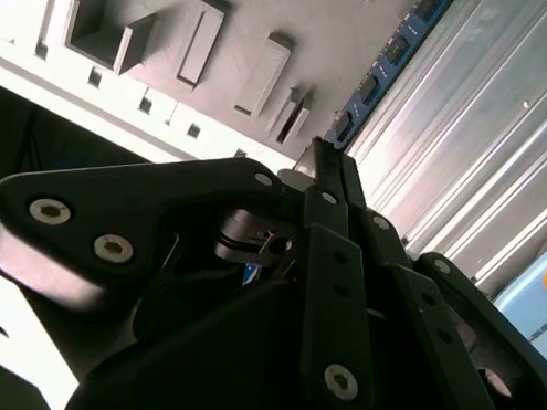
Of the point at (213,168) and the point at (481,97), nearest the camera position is the point at (213,168).
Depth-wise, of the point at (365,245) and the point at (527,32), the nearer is the point at (365,245).
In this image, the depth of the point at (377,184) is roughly 0.345 metres.
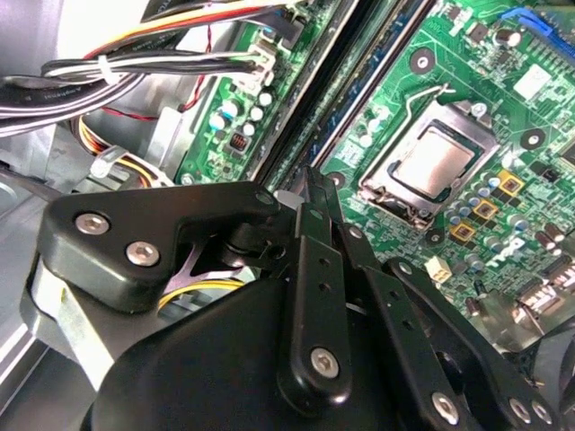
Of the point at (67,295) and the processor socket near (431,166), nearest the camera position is the point at (67,295).
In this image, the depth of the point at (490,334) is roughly 0.232 metres.
